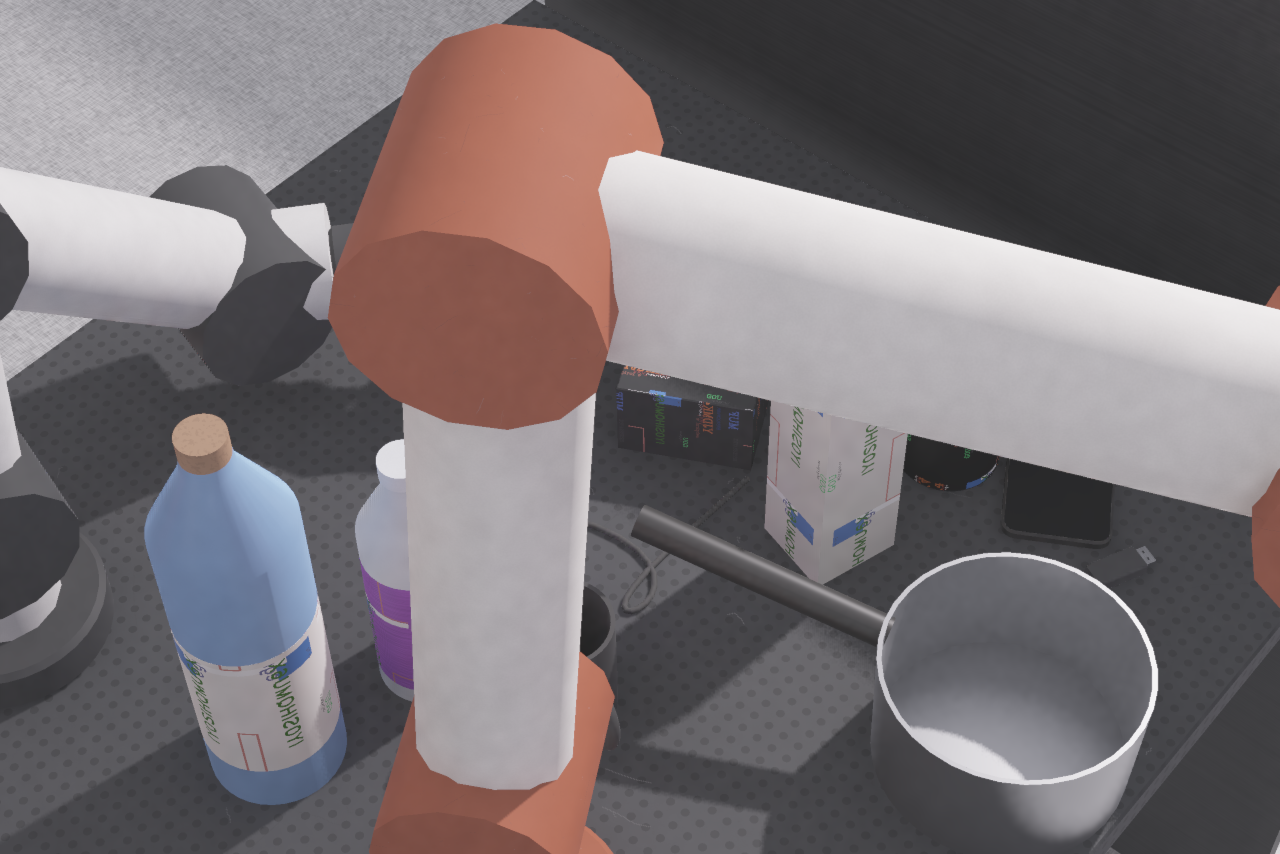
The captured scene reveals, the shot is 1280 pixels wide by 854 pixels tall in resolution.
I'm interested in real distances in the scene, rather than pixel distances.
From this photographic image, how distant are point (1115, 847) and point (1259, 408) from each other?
1.388 meters

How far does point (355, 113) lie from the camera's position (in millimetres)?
2866

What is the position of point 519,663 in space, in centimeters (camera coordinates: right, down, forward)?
(-5.7, 11.2, 104.5)

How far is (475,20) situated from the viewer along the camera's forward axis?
117.50 inches

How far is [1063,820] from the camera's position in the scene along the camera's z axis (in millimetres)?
1335

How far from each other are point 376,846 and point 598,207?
0.460 m

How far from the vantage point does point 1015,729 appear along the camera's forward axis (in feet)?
4.674

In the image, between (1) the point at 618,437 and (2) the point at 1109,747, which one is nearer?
(2) the point at 1109,747

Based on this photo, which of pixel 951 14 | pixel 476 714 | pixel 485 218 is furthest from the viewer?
pixel 951 14

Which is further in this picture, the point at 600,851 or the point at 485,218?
the point at 600,851

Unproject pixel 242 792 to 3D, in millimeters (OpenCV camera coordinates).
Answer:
(-250, 230, 1395)

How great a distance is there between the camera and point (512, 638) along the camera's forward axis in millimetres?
1027

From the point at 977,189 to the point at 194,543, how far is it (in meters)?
0.753

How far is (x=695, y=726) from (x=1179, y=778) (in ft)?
2.444

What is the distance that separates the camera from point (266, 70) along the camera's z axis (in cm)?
292.3

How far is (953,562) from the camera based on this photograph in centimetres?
139.8

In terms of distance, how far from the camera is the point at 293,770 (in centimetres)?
137.6
